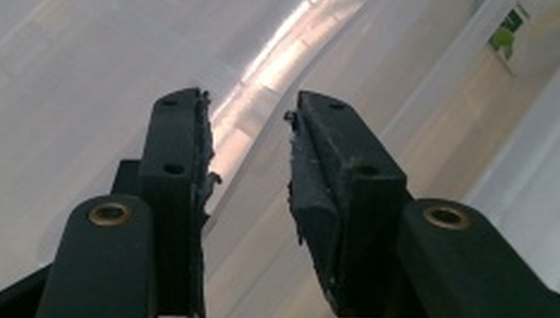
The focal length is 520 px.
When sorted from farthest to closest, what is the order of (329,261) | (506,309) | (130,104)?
(130,104) → (329,261) → (506,309)

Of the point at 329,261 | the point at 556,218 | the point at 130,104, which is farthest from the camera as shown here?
the point at 130,104

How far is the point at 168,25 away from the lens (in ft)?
1.081

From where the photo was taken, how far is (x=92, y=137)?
301 millimetres

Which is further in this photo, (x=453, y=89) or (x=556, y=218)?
(x=453, y=89)

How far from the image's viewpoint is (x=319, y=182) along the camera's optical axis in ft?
0.318

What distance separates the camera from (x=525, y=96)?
284 millimetres

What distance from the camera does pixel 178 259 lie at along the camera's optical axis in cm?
8.4

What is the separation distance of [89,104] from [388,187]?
0.872 ft

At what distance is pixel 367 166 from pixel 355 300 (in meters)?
0.023

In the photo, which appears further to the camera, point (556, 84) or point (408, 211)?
point (556, 84)

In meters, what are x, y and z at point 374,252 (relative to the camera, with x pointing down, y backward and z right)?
(0.015, -0.087, 0.015)

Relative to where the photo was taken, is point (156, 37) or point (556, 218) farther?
point (156, 37)

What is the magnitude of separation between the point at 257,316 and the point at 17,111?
191 mm

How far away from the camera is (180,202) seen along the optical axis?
83 millimetres

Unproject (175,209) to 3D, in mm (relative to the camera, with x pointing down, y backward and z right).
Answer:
(8, -83, -17)

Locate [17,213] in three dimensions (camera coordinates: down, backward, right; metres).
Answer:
(0.032, -0.285, -0.151)

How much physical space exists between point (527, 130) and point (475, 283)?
0.111m

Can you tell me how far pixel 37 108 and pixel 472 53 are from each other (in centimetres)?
25.8

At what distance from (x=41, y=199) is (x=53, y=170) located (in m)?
0.018

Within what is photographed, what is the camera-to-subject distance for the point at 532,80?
288 millimetres

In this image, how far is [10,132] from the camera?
0.986 ft

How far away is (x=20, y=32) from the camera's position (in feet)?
1.054
